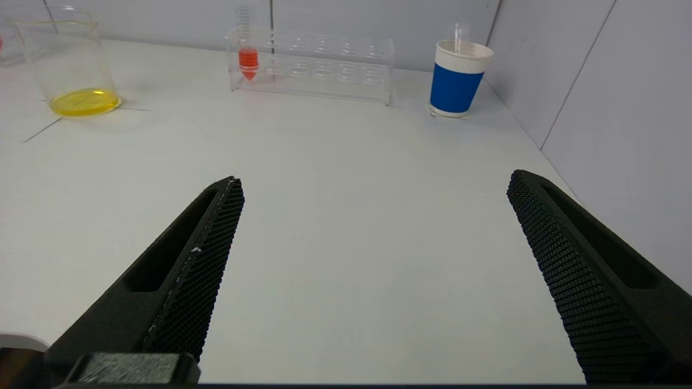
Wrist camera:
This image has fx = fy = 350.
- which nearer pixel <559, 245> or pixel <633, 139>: Pixel <559, 245>
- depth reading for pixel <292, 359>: 8.4in
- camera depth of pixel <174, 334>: 3.0in
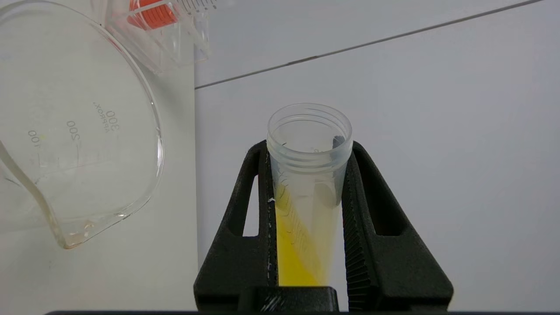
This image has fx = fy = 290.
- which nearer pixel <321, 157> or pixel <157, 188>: Pixel <321, 157>
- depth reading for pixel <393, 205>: 3.0in
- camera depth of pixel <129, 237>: 9.8in
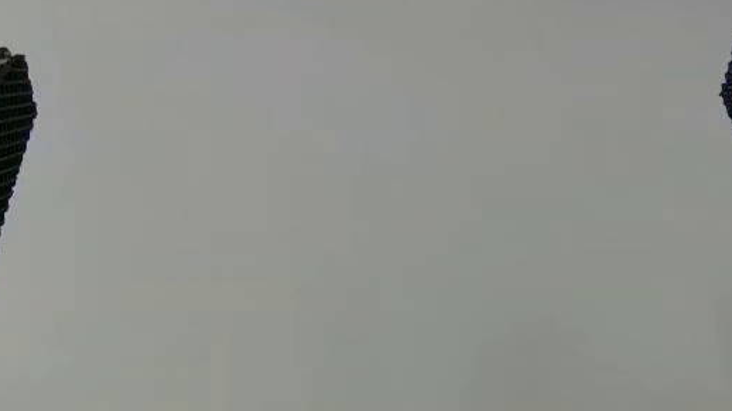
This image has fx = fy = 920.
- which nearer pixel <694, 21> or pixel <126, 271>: Pixel <126, 271>
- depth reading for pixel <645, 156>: 12.8in
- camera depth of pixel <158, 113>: 12.9in
